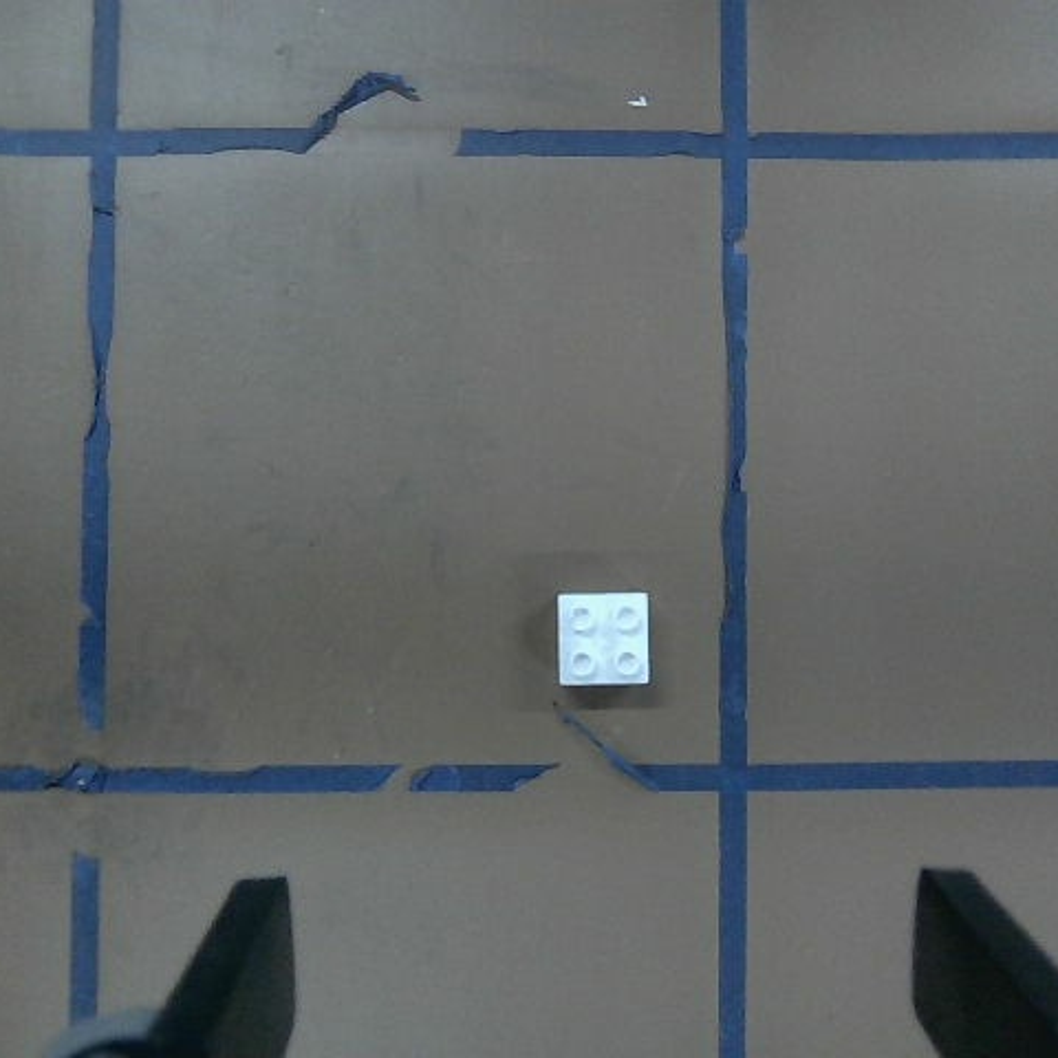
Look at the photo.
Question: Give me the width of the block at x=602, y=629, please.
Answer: The width across the block at x=602, y=629 works out to 31 mm.

